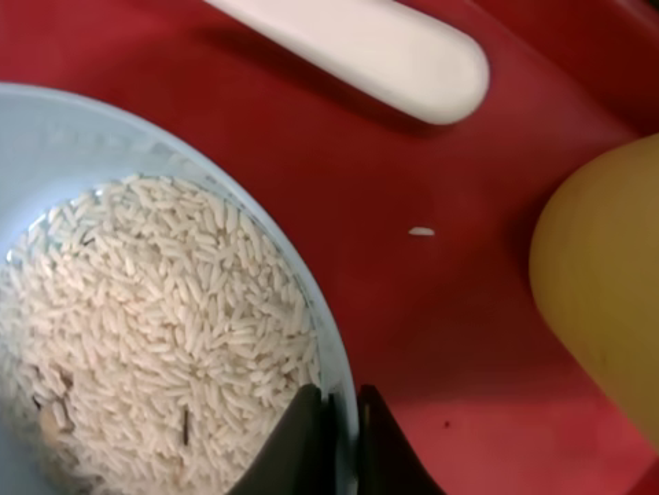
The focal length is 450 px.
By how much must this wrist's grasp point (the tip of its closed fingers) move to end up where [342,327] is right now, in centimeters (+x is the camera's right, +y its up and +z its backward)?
(0.2, 1.2, -2.7)

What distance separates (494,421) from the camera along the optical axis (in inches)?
4.87

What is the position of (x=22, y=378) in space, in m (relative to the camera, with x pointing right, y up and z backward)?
(-0.077, -0.033, -0.112)

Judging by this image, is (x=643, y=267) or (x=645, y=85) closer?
(x=643, y=267)

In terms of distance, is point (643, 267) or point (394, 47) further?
point (394, 47)

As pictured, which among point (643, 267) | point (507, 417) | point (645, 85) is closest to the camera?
point (643, 267)

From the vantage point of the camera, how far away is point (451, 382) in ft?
0.402

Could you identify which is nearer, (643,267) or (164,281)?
(643,267)

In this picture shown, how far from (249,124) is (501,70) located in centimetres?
6.4

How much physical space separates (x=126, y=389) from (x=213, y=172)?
57 mm

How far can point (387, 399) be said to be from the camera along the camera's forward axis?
0.124 metres

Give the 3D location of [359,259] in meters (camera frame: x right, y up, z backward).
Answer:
(0.008, -0.003, -0.118)

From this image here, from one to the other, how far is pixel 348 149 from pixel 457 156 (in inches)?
1.10

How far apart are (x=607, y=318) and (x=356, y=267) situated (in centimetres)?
6.1

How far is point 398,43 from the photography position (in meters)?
0.102

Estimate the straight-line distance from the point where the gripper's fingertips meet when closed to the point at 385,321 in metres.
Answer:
0.032

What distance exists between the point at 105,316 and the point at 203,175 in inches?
1.70

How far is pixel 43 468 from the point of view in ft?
0.375

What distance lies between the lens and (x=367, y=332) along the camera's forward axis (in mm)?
121

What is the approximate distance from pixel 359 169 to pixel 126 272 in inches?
2.44

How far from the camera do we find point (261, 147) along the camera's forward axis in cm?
11.5

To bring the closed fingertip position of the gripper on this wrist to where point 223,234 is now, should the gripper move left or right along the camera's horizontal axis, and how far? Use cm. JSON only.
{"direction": "left", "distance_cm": 2.7}

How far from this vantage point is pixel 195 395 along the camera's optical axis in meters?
0.107

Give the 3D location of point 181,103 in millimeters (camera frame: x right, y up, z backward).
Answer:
(-37, 37, -114)

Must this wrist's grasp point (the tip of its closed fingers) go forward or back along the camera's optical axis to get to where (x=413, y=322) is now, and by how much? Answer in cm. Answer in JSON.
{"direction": "forward", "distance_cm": 2.5}

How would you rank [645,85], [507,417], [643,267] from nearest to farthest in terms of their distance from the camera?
[643,267]
[645,85]
[507,417]

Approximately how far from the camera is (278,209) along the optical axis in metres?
0.118
